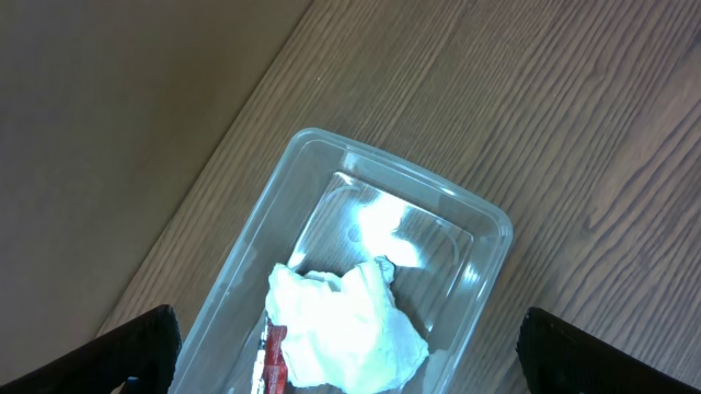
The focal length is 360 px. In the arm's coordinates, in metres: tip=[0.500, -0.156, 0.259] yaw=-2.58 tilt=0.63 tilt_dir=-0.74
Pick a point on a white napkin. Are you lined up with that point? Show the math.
White napkin: at (354, 345)
Where the gripper would land if lowered vertically: (400, 277)
Error right in the image ≈ -0.040 m
Error up in the image ≈ -0.058 m
Image right, in the arm's axes = (cos(yaw), sin(yaw)) = (cos(-2.58), sin(-2.58)) = (-0.846, -0.533)
Image up, in the arm's axes = (-sin(yaw), cos(yaw)) = (0.533, -0.846)
Move = error right · image right + error up · image up = -0.040 · (-0.846, -0.533) + (-0.058) · (0.533, -0.846) = (0.003, 0.070) m
Target = tip + move = (0.500, -0.156) + (0.003, 0.070) = (0.503, -0.086) m
Length of the move = √(0.003² + 0.070²) = 0.070 m
Lined up (within 0.02 m)? 0.070 ≥ 0.02, so no
